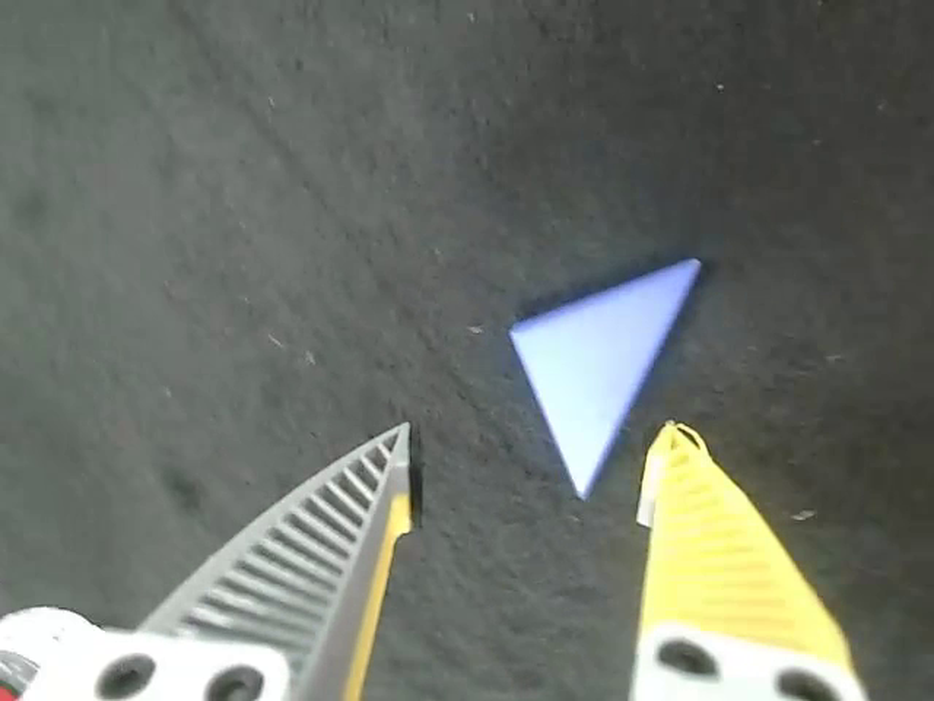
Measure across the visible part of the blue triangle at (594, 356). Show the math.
Physical size ~ 3.2 cm
Opposite edges: (525, 321), (642, 380)
Size in the image = sqrt((642 - 525)**2 + (380 - 321)**2) = 131 px
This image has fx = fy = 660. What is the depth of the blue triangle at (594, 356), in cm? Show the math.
Distance = focal length * physical size / size in the image = 660 * 3.2 / 131 = 16.1 cm
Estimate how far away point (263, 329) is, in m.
0.200
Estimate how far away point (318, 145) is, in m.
0.182
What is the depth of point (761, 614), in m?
0.081
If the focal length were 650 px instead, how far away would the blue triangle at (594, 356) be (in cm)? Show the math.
Distance = focal length * physical size / size in the image = 650 * 3.2 / 131 = 15.9 cm
